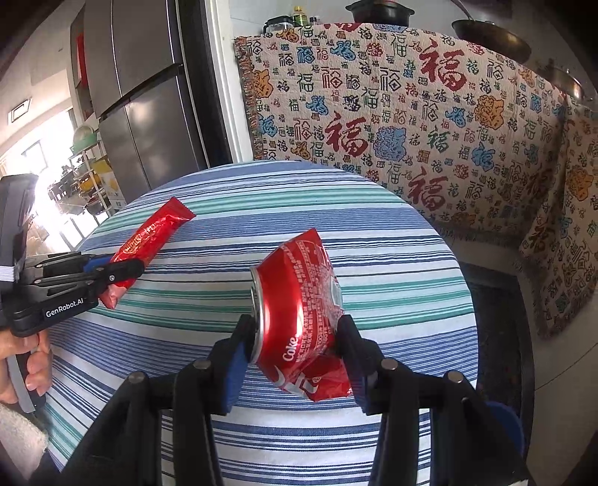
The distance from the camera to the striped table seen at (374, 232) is 0.28 metres.
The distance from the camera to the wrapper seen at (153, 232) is 0.18 metres.
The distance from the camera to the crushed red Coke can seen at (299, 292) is 0.11 metres.
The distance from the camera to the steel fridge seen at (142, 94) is 0.57 metres.
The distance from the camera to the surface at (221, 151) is 0.65 metres.
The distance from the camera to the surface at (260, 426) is 0.13 metres.
